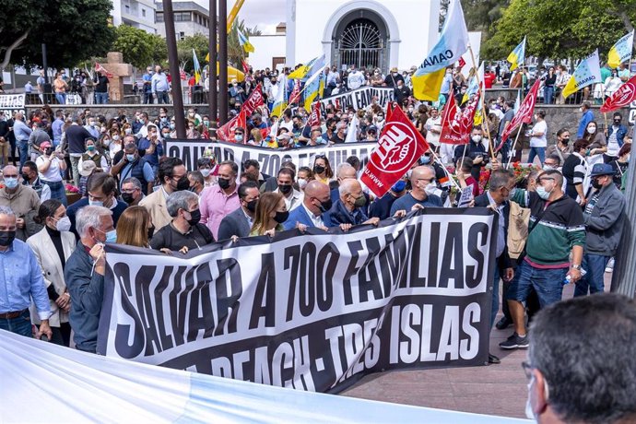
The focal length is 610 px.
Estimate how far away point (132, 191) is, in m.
6.418
